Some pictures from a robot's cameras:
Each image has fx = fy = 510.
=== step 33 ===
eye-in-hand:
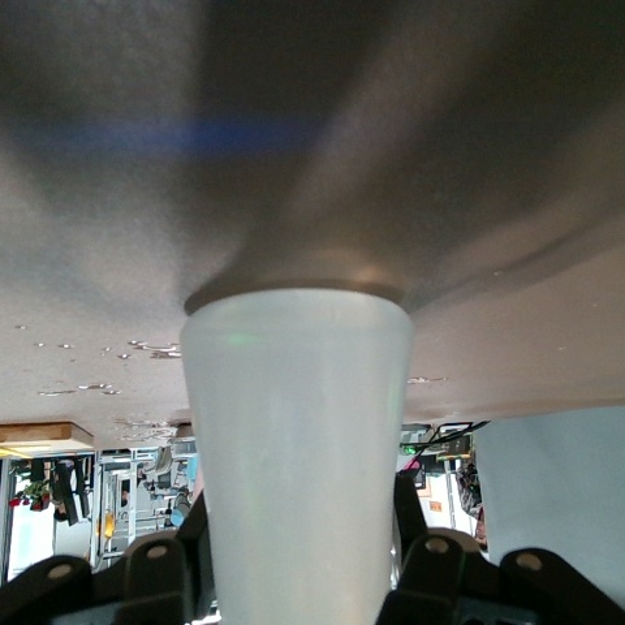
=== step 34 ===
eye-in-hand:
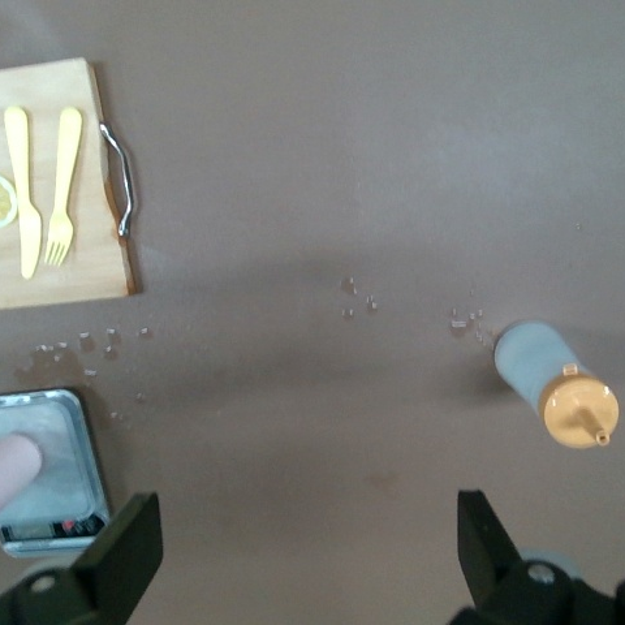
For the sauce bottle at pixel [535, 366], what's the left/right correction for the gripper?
My estimate is 176 mm to the right.
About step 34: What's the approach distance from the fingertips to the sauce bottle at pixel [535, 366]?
Looks like 261 mm.
